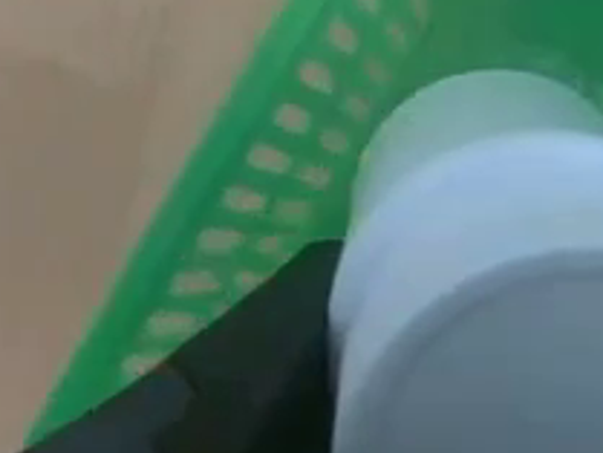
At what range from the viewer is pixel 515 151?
0.08 m

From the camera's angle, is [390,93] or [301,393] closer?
[301,393]

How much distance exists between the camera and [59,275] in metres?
0.19

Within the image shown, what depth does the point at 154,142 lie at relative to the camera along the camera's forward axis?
18.9cm

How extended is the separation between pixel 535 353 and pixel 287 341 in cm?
2.3

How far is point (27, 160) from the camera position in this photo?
0.634ft

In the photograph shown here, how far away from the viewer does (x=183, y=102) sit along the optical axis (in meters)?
0.19

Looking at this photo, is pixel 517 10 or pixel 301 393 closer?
pixel 301 393

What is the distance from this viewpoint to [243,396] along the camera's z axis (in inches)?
2.86

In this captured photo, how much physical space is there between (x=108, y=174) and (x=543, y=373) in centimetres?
13.6

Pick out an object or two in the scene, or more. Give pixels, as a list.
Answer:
- green basket (362, 70)

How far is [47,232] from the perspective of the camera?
7.59 inches

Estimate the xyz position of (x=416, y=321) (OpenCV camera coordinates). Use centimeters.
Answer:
(0.9, 0.7, 6.9)

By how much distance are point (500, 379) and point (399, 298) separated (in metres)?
0.01

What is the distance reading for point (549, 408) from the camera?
2.69 inches

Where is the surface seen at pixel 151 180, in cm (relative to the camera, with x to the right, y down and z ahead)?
(-2.9, -0.9, 18.9)

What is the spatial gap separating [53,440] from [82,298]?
12.6 cm
